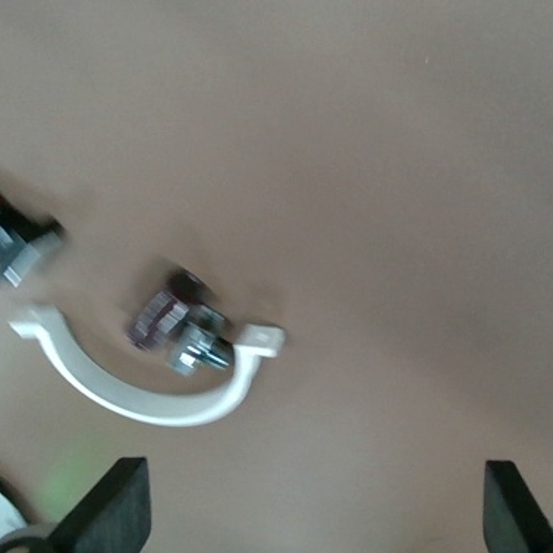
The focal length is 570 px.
the clip at <157, 408> distance along gripper axis	283 millimeters
gripper lateral delta to the clip at <157, 408>	146 millimeters to the left
